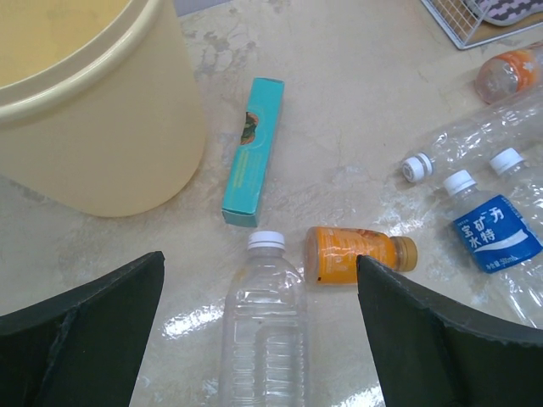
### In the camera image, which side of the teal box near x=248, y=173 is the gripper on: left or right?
right

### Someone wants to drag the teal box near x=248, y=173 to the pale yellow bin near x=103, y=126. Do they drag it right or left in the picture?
left

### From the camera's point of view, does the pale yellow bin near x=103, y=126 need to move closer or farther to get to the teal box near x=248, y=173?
farther

